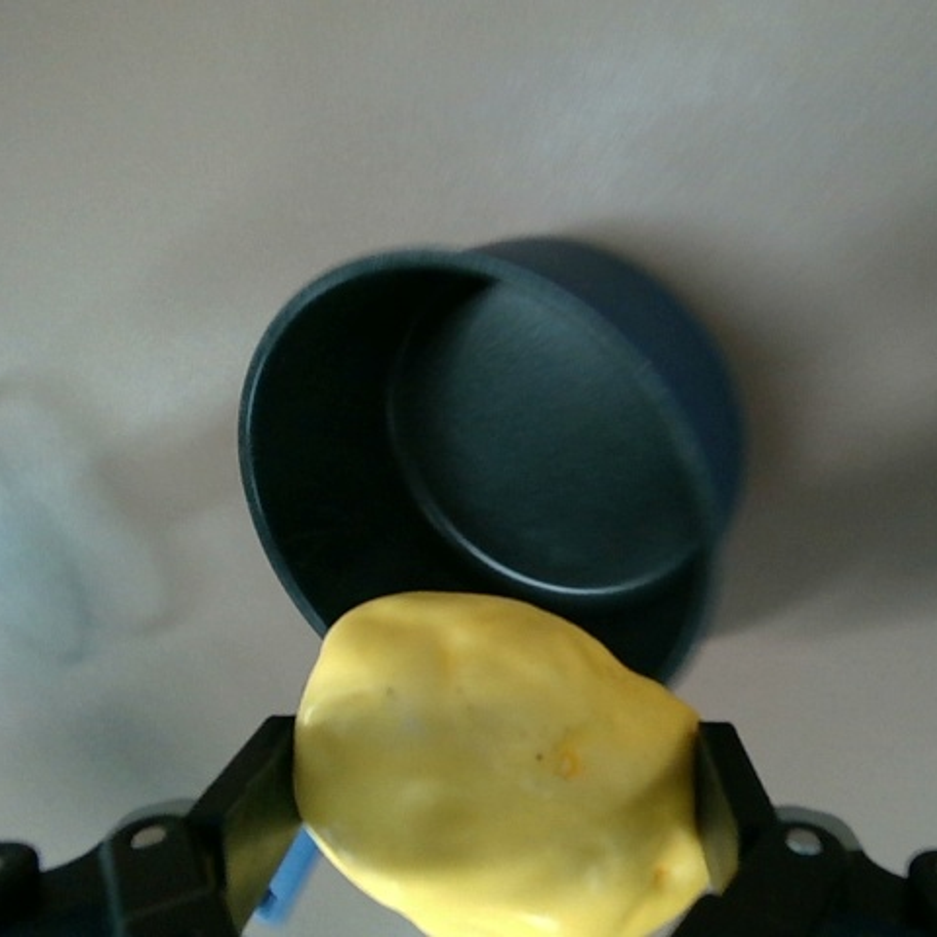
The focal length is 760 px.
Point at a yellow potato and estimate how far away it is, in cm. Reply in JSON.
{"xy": [496, 779], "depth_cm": 12.9}
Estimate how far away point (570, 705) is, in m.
0.13
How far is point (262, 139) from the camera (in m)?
0.32
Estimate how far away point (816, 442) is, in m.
0.27
